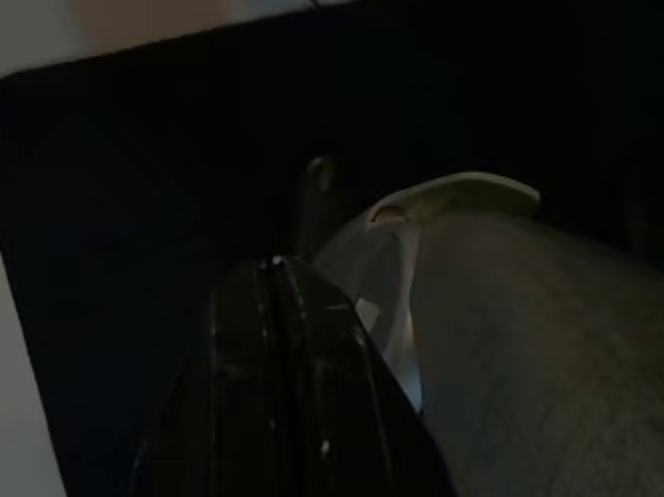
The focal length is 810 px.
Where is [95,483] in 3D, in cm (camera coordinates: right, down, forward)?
(-19.7, 19.7, 66.1)

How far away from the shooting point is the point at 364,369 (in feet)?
0.275

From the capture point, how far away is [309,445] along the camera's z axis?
7.4cm

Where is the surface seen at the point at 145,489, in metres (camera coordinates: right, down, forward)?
(-0.018, 0.023, 0.076)

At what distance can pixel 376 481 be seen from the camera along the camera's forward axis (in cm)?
7.3

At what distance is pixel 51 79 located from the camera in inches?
22.95

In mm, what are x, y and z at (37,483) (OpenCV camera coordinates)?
(-245, 197, 653)

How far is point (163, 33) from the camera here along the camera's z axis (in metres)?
0.592

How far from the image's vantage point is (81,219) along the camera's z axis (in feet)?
2.005

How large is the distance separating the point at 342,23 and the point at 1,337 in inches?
14.51

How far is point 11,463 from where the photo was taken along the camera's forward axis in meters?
0.645

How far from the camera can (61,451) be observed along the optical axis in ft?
2.133

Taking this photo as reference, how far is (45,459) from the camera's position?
0.649 m
